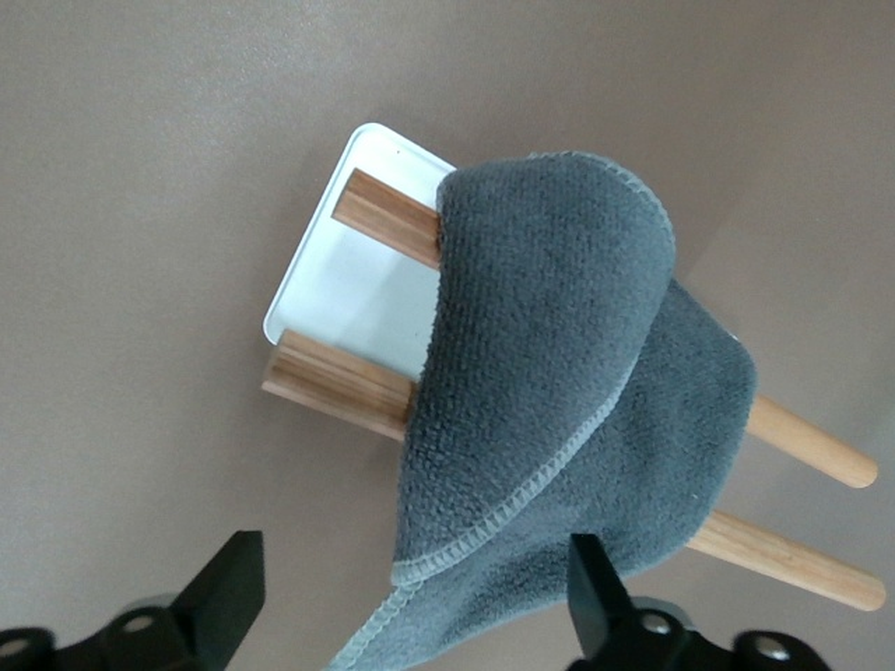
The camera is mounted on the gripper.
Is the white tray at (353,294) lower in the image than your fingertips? no
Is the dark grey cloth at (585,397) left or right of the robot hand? right
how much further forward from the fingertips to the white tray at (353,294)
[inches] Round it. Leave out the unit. 4
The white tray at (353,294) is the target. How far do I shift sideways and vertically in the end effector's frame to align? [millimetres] left by 35, up by 76
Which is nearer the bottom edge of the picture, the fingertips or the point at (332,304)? the fingertips
